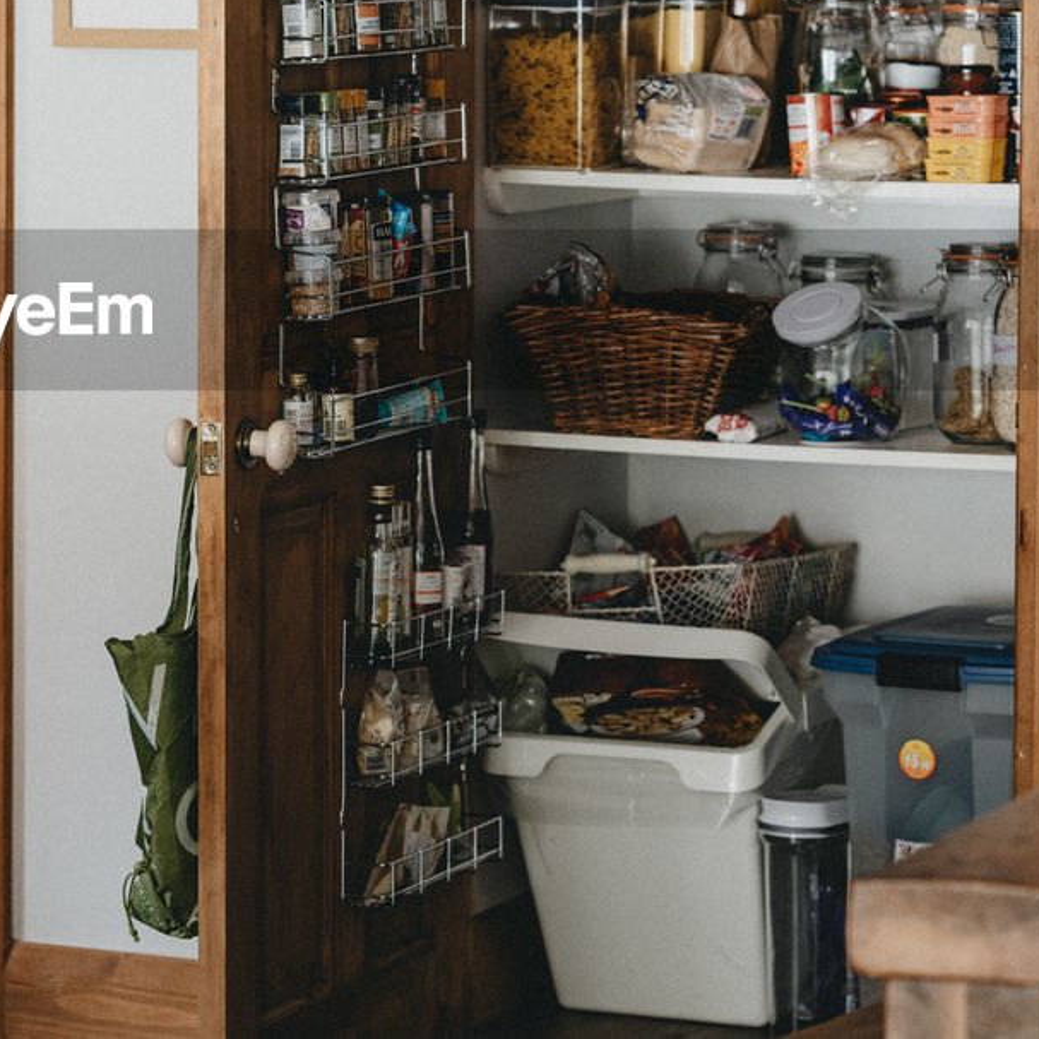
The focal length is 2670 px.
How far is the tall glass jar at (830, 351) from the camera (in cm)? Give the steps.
Edges: (836, 280), (836, 442)
Actual size ≈ 23.9 cm
Size in the image = 442 - 280 = 162 px
Depth = focal length · actual size / size in the image = 2670 · 23.9 / 162 = 393.9 cm
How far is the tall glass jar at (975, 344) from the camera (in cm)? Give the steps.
Edges: (975, 242), (974, 444)
Actual size ≈ 29.3 cm
Size in the image = √((975 - 974)² + (444 - 242)²) = 202 px
Depth = focal length · actual size / size in the image = 2670 · 29.3 / 202 = 387.3 cm
